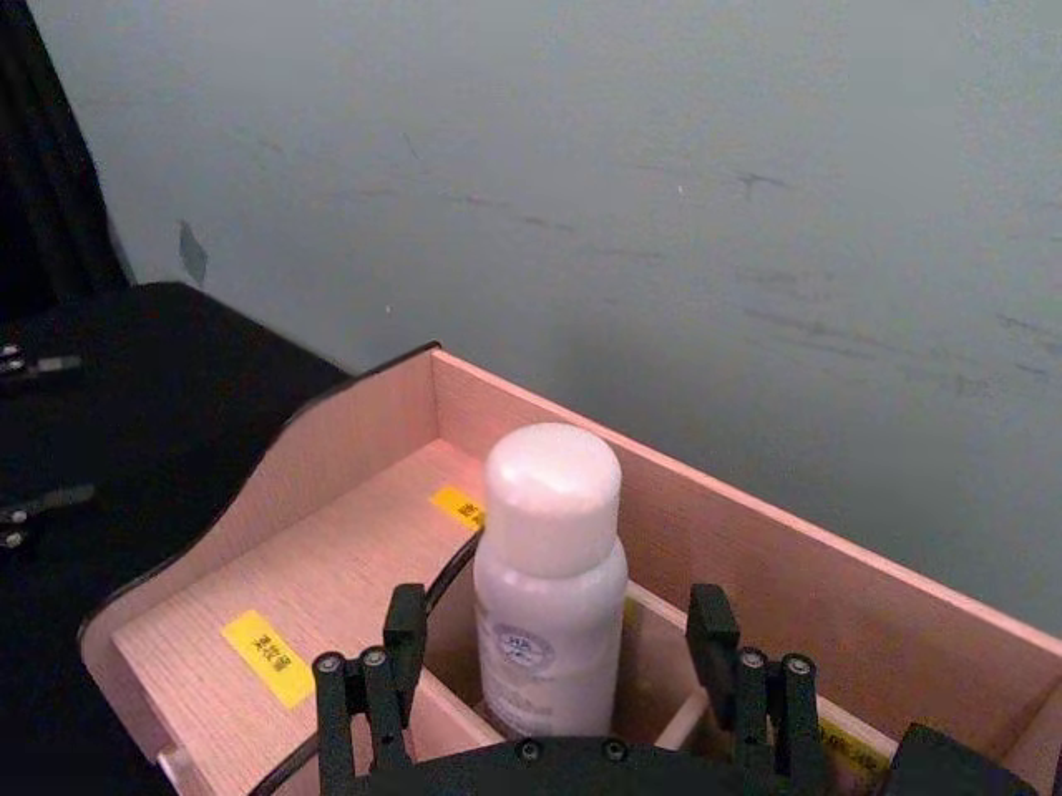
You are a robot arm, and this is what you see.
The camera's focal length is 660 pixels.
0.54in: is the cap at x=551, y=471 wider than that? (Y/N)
Y
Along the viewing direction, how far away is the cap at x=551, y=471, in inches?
6.3in
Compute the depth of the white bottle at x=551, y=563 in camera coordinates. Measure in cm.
16.3cm
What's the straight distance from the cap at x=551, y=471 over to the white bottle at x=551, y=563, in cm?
2.4cm
